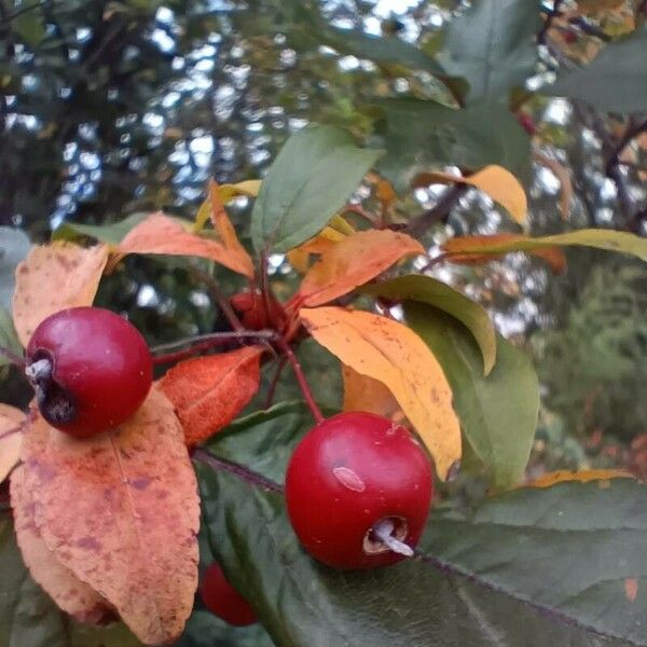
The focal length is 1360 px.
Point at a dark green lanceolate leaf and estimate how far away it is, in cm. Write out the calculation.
Location: (482, 396)
Endpoints: (422, 303), (525, 465)
Apparent size = √((525 - 422)² + (465 - 303)²) = 192 px
Real size ≈ 2.6 cm
Depth = focal length · real size / apparent size = 1360 · 2.6 / 192 = 18.4 cm
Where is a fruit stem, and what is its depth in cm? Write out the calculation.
Location: (206, 343)
Endpoints: (153, 354), (273, 330)
Apparent size = √((273 - 153)² + (354 - 330)²) = 122 px
Real size ≈ 1.6 cm
Depth = focal length · real size / apparent size = 1360 · 1.6 / 122 = 17.8 cm
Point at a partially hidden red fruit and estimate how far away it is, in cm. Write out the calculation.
Location: (358, 490)
Endpoints: (341, 567), (374, 415)
Apparent size = √((374 - 341)² + (567 - 415)²) = 156 px
Real size ≈ 1.8 cm
Depth = focal length · real size / apparent size = 1360 · 1.8 / 156 = 15.7 cm
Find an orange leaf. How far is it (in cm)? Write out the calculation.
Location: (122, 513)
Endpoints: (92, 438), (174, 638)
Apparent size = √((174 - 92)² + (638 - 438)²) = 216 px
Real size ≈ 2.5 cm
Depth = focal length · real size / apparent size = 1360 · 2.5 / 216 = 15.7 cm
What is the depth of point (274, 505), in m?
0.178
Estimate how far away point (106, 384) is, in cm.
15.9
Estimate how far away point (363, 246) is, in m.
0.177
